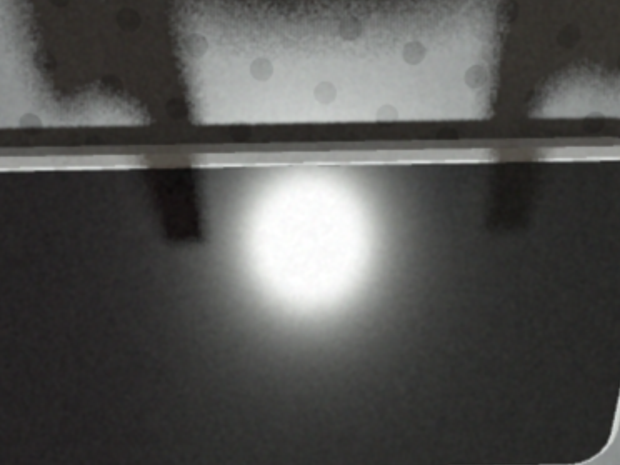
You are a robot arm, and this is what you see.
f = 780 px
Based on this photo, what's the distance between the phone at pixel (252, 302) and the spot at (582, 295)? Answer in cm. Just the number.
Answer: 6.2
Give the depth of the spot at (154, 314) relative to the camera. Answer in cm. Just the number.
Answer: 14.8
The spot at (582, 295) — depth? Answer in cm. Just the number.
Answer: 14.7
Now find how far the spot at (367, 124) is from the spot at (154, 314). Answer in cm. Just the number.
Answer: 5.3
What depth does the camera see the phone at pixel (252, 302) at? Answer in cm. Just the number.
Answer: 14.7
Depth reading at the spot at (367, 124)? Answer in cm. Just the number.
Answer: 14.1
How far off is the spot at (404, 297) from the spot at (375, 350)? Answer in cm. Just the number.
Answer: 1.3
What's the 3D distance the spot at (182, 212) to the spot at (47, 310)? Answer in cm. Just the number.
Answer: 3.4
